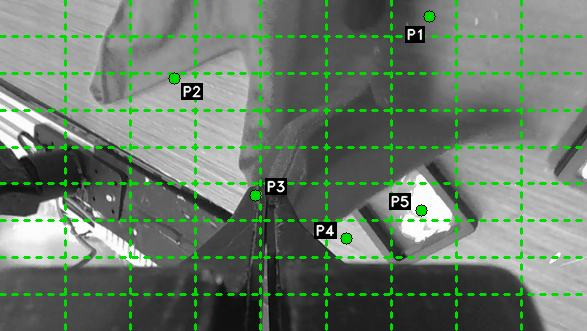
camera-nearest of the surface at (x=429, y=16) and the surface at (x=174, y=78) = The surface at (x=429, y=16)
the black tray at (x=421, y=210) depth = 0.308 meters
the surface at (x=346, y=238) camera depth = 0.346 meters
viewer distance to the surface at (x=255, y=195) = 0.129 meters
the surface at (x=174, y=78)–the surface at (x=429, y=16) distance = 0.257 meters
